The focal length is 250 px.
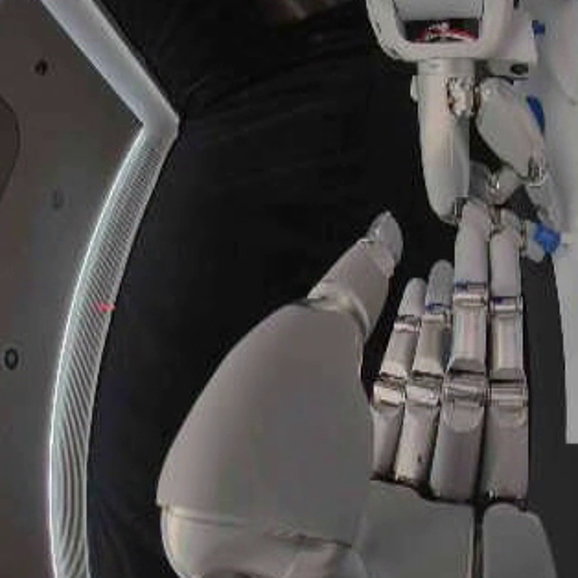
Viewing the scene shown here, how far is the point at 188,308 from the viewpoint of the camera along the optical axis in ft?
2.806

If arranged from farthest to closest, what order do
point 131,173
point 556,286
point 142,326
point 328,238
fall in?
1. point 131,173
2. point 142,326
3. point 328,238
4. point 556,286

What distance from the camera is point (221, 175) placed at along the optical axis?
1.063 metres

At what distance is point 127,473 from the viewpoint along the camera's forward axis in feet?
2.412

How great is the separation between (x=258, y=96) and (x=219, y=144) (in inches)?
11.79

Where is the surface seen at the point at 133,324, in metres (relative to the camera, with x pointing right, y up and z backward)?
(-0.668, -0.098, -0.971)

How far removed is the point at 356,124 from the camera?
2.836 ft

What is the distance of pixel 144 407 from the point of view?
31.31 inches

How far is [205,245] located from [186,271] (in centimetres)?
10.3

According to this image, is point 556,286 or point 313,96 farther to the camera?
point 313,96

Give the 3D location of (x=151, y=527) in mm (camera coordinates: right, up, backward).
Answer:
(-507, -609, -630)

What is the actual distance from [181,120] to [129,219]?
2.059 feet

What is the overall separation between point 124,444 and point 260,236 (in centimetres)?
80.9

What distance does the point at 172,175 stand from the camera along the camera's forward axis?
1.272m

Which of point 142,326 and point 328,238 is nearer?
point 328,238

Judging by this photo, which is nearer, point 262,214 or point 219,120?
point 262,214

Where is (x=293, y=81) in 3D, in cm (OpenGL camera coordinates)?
(-1.2, 85.2, -115.4)

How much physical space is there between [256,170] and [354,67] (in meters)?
0.635

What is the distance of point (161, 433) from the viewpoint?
0.730 m

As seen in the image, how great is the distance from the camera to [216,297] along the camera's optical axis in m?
0.819

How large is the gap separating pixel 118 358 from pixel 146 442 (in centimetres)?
36.4

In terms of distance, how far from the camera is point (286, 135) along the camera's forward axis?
0.994 metres

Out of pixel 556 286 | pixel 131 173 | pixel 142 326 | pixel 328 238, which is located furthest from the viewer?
pixel 131 173
